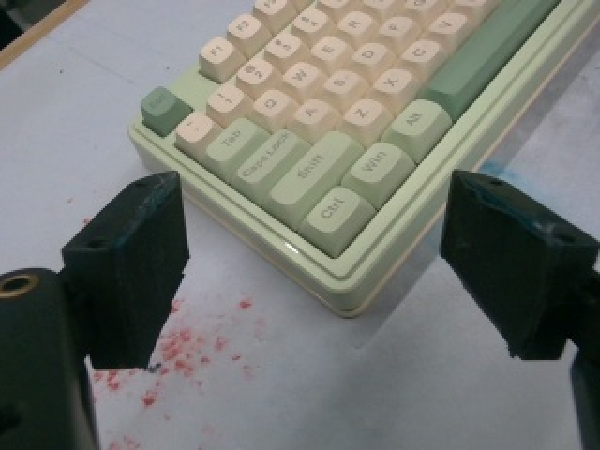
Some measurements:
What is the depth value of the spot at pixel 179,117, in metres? ~0.19 m
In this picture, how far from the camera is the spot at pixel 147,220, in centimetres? ~9 cm
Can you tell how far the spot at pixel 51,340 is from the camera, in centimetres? ~6 cm
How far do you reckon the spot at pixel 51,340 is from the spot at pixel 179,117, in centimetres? ~14 cm
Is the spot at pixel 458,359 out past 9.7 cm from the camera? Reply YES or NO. YES
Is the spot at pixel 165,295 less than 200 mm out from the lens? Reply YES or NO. YES
